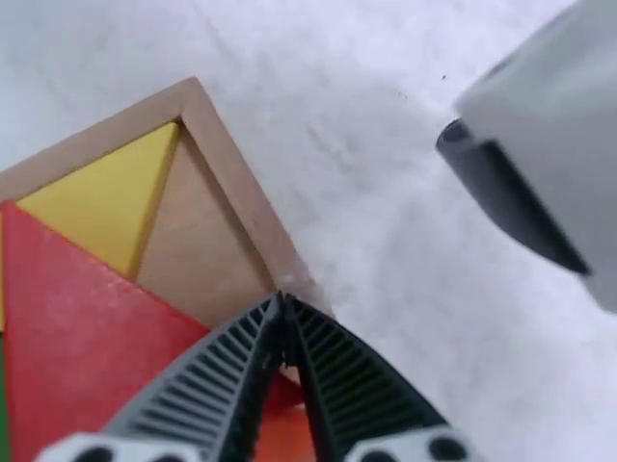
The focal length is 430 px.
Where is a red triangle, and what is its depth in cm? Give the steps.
Location: (89, 336)
Opposite edges: (8, 417), (106, 265)
Apparent span = √((106 − 8)² + (417 − 265)²) = 181 px
True span ≈ 4.8 cm
Depth = focal length × true span ÷ apparent span = 430 × 4.8 ÷ 181 = 11.4 cm
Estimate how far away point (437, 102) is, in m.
0.141
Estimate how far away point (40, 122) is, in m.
0.135
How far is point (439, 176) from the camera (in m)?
0.139
